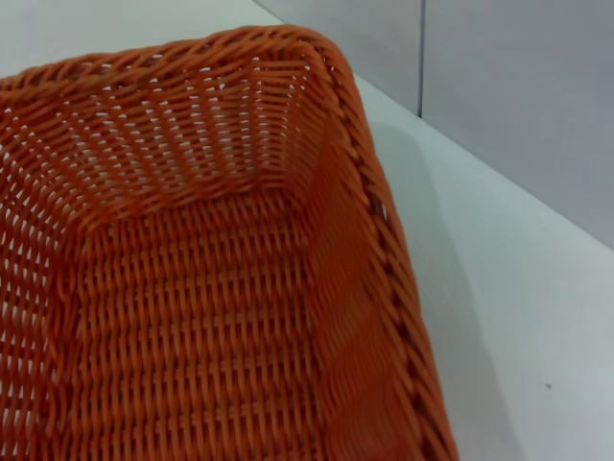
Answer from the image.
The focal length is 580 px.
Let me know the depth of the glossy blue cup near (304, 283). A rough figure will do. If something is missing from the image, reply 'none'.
none

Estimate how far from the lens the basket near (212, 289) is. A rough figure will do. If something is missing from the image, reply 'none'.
Somewhere near 13 inches.

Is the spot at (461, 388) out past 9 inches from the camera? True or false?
true

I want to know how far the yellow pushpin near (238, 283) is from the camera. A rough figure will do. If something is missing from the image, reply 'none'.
none

